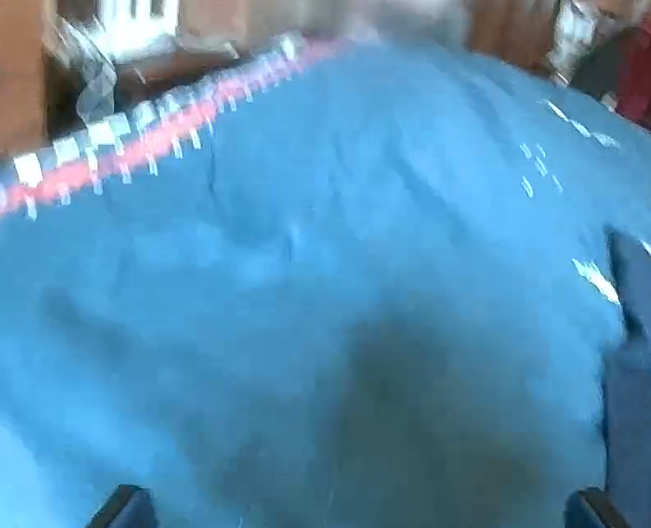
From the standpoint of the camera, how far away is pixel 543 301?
319 mm

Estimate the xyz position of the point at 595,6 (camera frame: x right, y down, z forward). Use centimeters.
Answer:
(102.7, -108.6, 162.1)

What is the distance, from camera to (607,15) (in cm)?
161.8

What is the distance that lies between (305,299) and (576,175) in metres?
0.46

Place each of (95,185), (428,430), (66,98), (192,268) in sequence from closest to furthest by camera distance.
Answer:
1. (428,430)
2. (192,268)
3. (95,185)
4. (66,98)

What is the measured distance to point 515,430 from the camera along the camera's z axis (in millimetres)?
217

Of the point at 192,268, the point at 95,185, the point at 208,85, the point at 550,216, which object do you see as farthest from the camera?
the point at 208,85

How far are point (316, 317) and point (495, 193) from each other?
269 millimetres

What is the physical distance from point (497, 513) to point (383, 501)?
0.160ft

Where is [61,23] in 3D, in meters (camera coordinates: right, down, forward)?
(-0.699, -0.667, 1.102)

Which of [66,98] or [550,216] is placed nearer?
[550,216]

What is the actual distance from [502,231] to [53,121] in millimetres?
1080

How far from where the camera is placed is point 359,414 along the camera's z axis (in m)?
0.21

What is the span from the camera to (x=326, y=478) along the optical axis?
181 mm

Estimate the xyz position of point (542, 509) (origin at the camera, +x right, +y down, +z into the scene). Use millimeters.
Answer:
(92, 102, 181)

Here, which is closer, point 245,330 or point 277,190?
point 245,330

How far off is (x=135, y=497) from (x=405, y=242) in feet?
0.89

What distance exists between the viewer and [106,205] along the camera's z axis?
0.31 meters

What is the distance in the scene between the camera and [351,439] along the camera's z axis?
0.654 ft

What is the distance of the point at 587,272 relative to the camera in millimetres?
371

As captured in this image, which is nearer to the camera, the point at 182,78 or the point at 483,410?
the point at 483,410

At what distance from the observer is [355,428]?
0.20m

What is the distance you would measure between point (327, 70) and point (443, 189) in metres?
0.30
